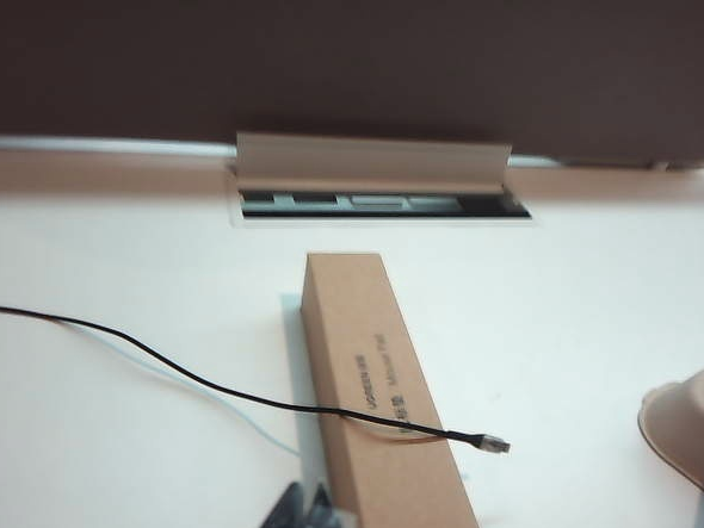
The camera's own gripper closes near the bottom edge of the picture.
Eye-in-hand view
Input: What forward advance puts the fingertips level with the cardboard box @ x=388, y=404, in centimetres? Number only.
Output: 20.9
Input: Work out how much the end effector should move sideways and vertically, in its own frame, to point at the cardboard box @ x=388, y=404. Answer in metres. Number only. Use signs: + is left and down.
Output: (-0.025, 0.160)
